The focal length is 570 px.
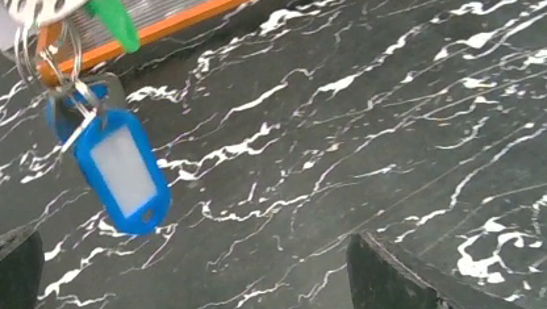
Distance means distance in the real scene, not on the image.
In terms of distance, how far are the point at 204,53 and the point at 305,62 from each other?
0.112 metres

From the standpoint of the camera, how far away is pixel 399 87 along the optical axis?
0.441m

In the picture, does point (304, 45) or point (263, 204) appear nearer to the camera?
point (263, 204)

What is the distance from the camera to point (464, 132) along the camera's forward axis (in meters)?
0.394

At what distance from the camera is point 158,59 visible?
570 mm

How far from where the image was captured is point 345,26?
512mm

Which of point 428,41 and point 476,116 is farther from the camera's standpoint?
point 428,41

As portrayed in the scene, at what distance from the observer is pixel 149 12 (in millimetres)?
606

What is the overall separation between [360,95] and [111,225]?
0.711 feet

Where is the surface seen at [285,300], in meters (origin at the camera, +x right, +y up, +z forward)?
(0.007, -0.088, 0.344)

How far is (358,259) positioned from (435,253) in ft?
0.700

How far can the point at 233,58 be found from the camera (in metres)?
0.531

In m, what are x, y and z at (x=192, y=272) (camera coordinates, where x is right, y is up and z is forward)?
(-0.055, -0.080, 0.378)

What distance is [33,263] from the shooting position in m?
0.137

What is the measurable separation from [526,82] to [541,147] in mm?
61

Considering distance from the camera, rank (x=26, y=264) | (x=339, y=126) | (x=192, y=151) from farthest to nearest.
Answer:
(x=192, y=151), (x=339, y=126), (x=26, y=264)

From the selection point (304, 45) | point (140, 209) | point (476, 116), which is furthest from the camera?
point (304, 45)

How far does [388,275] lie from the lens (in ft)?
0.383

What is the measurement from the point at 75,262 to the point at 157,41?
0.885 feet

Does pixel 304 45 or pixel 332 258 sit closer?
pixel 332 258

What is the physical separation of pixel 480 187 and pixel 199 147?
0.702 feet

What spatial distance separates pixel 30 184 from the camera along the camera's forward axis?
49.5 cm

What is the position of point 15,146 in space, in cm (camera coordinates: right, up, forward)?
(-25.7, 0.8, 54.5)
